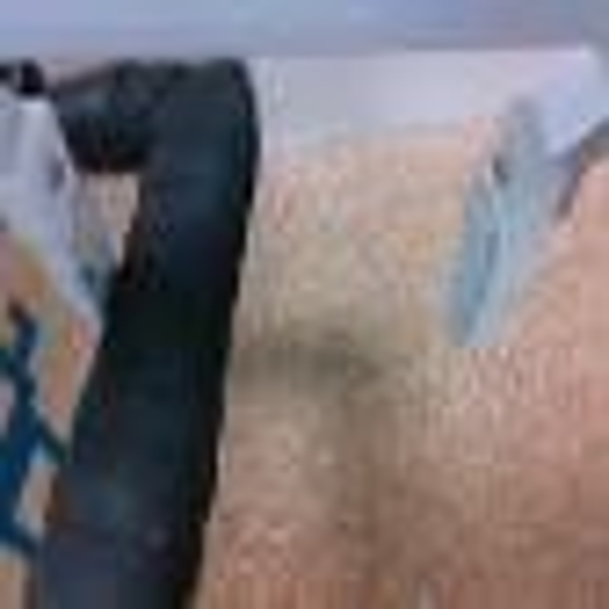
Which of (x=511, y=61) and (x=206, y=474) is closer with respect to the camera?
(x=206, y=474)

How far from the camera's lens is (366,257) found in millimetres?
379

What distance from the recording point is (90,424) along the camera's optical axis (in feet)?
0.584

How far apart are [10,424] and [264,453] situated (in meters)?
0.106

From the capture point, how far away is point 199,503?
0.180 meters

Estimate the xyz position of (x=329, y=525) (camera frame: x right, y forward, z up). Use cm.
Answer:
(0.7, 29.8, -8.6)

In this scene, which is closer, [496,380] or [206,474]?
[206,474]

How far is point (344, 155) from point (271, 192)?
46 millimetres

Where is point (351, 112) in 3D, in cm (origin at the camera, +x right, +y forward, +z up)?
(2.2, 42.2, 10.7)

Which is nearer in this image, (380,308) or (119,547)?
(119,547)

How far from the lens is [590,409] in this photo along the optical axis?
30.6cm

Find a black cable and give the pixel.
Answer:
(163,344)

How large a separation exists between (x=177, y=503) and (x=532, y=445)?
17.3cm

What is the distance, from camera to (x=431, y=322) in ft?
1.140

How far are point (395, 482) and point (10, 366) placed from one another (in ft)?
0.494

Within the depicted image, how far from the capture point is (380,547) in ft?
0.947

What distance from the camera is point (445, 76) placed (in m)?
0.404

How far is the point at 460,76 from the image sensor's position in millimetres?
403
